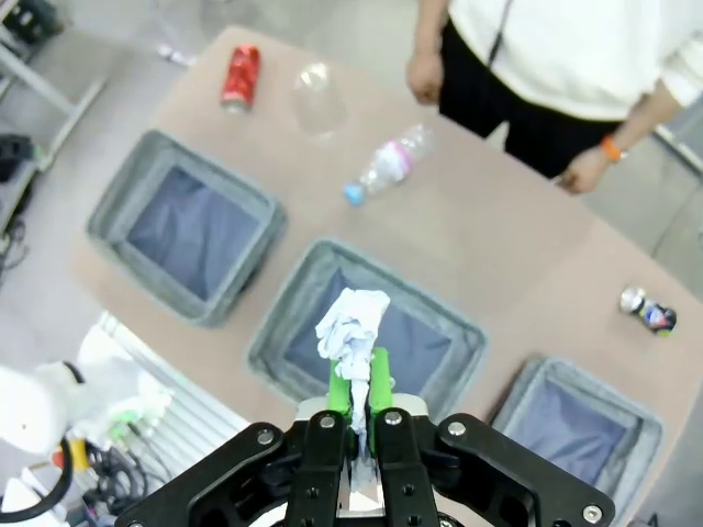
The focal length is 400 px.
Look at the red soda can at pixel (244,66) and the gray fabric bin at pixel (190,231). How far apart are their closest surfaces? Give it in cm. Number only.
9.4
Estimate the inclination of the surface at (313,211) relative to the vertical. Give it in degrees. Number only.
90
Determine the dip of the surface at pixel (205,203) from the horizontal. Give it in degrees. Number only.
2
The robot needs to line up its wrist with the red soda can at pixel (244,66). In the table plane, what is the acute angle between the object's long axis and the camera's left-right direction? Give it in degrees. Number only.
85
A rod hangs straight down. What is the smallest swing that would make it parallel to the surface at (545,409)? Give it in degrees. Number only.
89
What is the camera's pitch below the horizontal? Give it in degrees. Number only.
80
